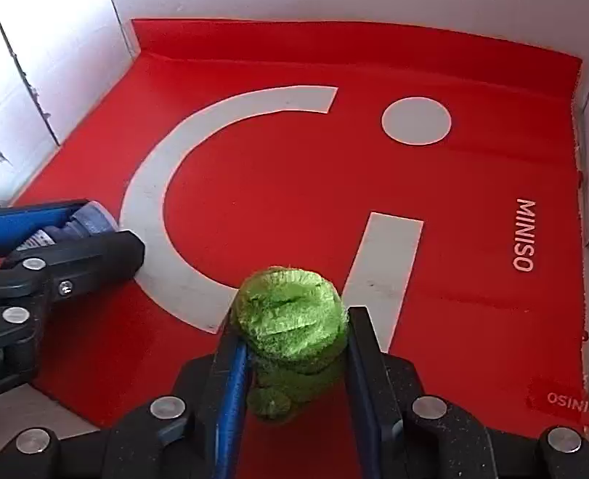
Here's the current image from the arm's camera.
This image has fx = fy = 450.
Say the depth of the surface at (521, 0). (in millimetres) Roughly 162 millimetres.
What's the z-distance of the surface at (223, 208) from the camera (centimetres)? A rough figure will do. The surface at (223, 208) sits about 18 centimetres away.
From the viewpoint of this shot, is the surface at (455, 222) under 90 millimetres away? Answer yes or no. No.
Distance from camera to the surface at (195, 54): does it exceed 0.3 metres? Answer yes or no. No.
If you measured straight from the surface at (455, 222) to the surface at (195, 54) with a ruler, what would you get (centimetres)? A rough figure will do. About 18 centimetres, straight-line.
